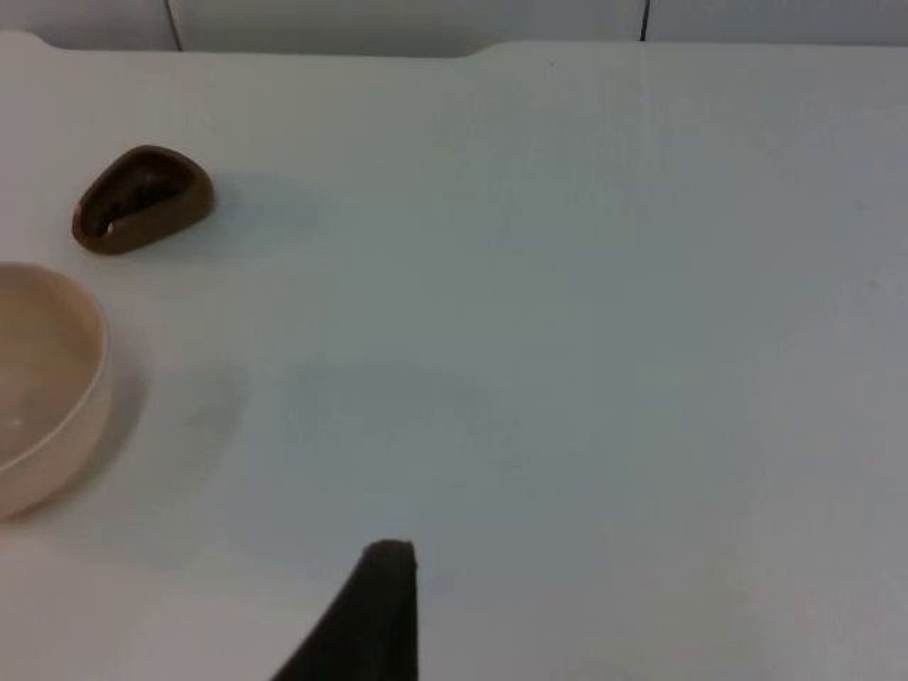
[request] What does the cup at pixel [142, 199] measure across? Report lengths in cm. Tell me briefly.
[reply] The cup at pixel [142, 199] has a width of 6.1 cm.
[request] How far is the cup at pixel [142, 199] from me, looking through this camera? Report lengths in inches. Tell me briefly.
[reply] The cup at pixel [142, 199] lies at roughly 22.7 in from the camera.
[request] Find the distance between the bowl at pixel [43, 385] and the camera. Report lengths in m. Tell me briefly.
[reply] The bowl at pixel [43, 385] has a depth from the camera of 0.496 m.
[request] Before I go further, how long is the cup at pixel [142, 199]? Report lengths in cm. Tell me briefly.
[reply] In real life, the cup at pixel [142, 199] is about 9.1 cm long.
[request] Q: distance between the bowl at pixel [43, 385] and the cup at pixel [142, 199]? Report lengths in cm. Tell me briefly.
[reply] distance from the bowl at pixel [43, 385] to the cup at pixel [142, 199] is roughly 14.8 cm
